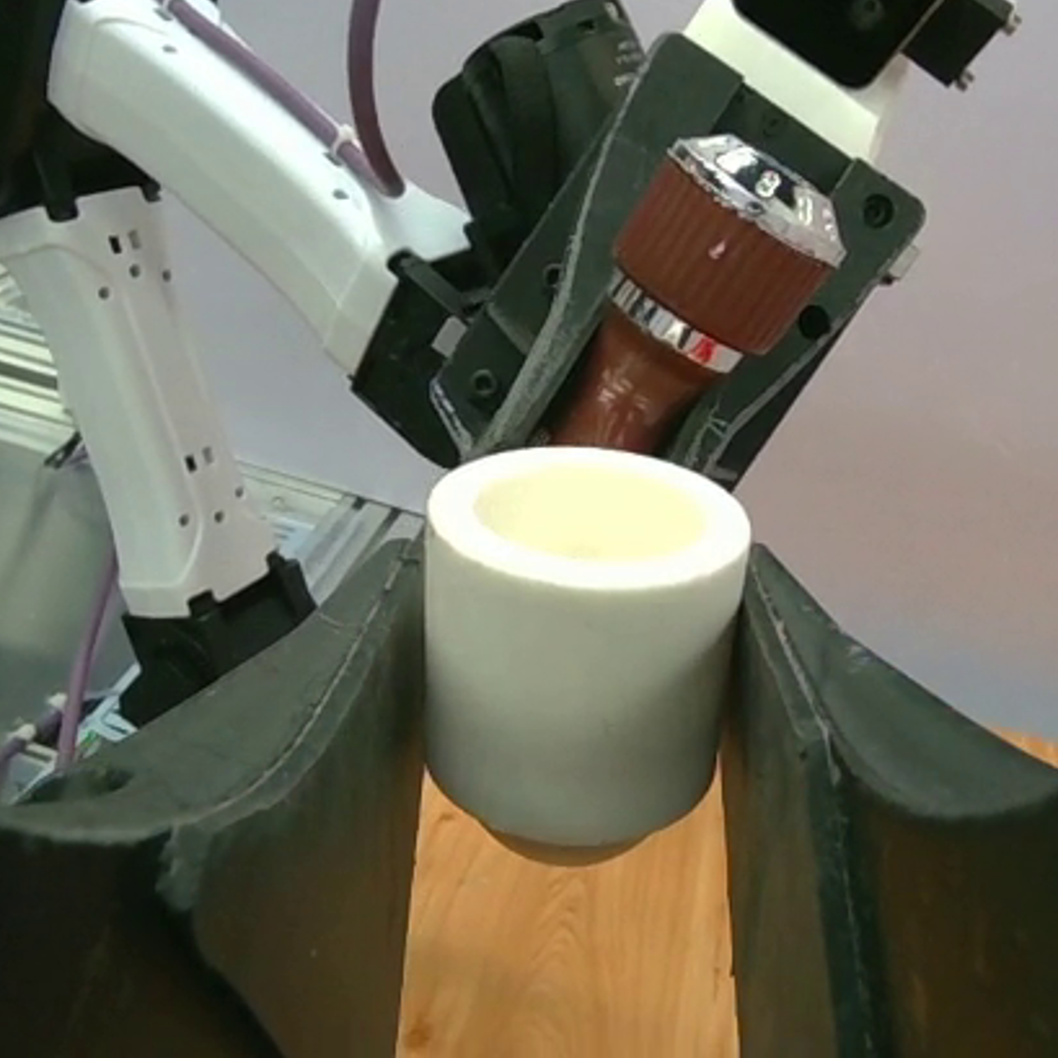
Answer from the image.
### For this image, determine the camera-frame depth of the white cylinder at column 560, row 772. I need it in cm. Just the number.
11.2

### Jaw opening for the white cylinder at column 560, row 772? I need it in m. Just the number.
0.031

